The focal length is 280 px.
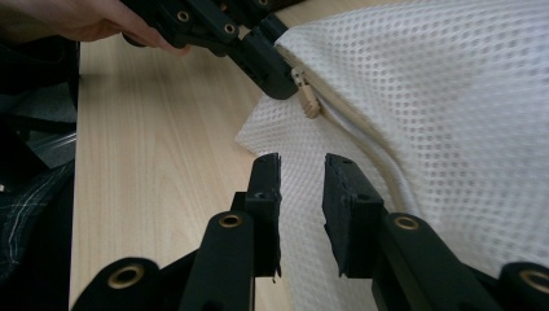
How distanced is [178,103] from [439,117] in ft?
0.633

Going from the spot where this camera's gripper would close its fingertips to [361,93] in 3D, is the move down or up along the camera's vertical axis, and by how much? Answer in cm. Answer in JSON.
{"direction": "up", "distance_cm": 3.6}

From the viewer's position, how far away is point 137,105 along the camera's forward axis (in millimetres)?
244

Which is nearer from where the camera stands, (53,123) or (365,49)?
(365,49)

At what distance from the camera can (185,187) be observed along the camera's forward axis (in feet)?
0.620

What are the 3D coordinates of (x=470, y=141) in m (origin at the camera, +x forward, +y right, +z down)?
(0.115, 0.081, -0.006)

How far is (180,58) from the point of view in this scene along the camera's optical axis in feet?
0.887

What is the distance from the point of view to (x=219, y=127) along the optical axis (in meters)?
0.213

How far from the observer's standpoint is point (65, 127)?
3.901 feet

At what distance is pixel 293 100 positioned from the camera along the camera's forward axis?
0.163 metres

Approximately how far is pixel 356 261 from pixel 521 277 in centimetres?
3.1

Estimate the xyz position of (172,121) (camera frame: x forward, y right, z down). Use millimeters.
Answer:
(226, -81, -27)

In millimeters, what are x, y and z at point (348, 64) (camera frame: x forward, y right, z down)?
(136, 36, -44)

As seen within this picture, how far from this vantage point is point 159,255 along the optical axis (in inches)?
6.54

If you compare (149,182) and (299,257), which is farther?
(149,182)

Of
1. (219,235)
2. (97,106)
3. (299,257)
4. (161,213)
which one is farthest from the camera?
(97,106)

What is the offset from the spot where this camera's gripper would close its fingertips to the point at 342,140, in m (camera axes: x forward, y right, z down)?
(0.041, 0.028, -0.015)

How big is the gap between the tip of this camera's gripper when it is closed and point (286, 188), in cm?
6.3

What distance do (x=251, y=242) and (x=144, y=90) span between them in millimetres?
236

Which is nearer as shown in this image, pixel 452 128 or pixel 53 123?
pixel 452 128

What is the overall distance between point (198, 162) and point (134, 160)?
54 mm

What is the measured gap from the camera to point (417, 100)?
0.414 ft

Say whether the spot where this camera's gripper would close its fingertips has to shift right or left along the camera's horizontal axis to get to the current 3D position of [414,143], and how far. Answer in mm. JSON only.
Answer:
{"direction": "right", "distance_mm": 56}

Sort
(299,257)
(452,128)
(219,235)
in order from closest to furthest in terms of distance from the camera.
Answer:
(219,235), (452,128), (299,257)

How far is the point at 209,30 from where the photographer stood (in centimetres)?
13.9

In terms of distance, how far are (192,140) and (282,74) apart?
9.6 centimetres

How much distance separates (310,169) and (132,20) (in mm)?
133
